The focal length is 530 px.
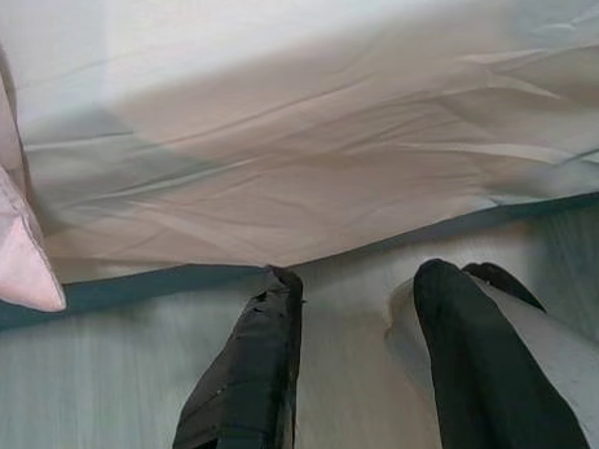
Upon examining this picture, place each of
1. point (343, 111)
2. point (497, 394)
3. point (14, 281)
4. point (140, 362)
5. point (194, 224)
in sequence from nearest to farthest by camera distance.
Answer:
point (497, 394), point (14, 281), point (343, 111), point (194, 224), point (140, 362)

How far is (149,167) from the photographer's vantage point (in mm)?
275

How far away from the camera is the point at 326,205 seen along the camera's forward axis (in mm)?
335

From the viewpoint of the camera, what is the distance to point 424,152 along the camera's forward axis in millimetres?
299

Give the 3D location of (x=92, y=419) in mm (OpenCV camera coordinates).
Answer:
(-253, 240, 635)

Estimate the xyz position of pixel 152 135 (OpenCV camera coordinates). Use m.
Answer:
(-0.072, -0.043, 0.256)

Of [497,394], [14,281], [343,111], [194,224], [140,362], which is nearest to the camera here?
[497,394]

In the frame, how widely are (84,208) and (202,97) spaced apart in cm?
10.6

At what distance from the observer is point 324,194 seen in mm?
324

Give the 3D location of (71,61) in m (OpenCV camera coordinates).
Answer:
(-0.102, -0.073, 0.237)

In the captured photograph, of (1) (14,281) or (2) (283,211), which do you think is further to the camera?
(2) (283,211)

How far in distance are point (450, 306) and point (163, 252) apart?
288 mm

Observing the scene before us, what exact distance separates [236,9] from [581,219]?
0.506m

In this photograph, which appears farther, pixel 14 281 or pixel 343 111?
pixel 343 111

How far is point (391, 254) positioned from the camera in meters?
0.612

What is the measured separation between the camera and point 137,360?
0.643m

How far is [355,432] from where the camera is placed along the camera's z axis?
568 mm

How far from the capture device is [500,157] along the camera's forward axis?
1.031 ft

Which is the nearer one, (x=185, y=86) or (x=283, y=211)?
(x=185, y=86)

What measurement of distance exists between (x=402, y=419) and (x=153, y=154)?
429 millimetres

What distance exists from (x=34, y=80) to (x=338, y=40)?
13.7 centimetres

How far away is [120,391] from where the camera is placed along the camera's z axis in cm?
63.7

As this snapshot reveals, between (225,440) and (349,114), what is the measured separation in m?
0.218
